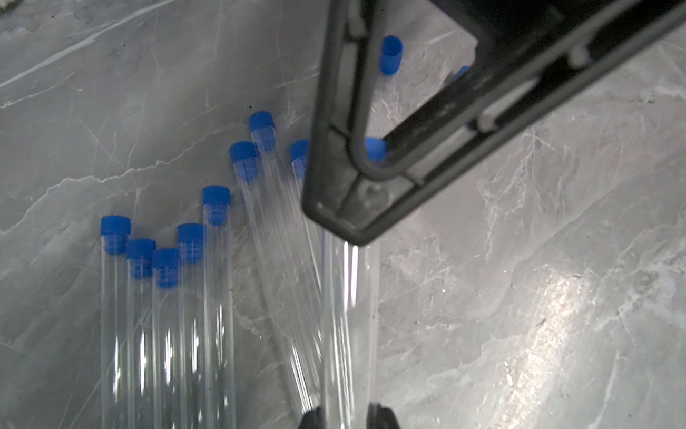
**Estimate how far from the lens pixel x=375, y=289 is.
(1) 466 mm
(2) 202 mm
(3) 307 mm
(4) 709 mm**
2

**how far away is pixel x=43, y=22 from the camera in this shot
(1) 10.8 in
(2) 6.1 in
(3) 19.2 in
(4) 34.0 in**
1

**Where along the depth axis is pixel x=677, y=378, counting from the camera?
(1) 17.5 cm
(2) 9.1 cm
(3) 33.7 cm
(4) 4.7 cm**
1

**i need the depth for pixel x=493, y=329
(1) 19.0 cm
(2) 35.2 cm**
1

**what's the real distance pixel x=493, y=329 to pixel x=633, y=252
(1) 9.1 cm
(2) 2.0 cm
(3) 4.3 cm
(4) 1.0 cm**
1

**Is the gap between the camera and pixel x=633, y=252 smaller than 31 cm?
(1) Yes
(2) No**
1

